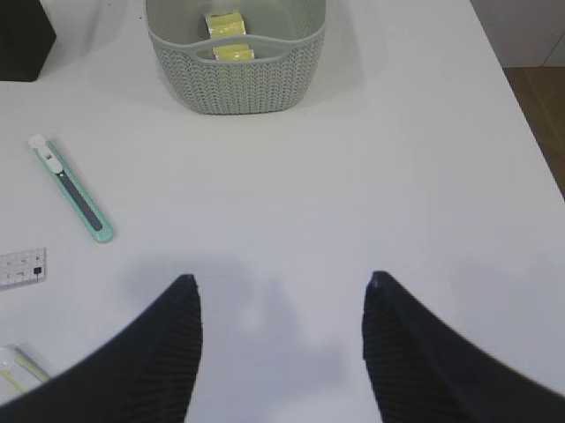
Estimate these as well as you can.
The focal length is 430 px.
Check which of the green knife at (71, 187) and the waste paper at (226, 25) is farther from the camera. waste paper
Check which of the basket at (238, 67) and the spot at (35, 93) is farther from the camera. spot at (35, 93)
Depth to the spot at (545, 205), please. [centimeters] 37.3
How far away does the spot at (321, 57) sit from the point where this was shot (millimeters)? 468
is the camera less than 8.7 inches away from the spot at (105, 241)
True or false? false
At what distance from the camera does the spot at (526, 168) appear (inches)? 15.5
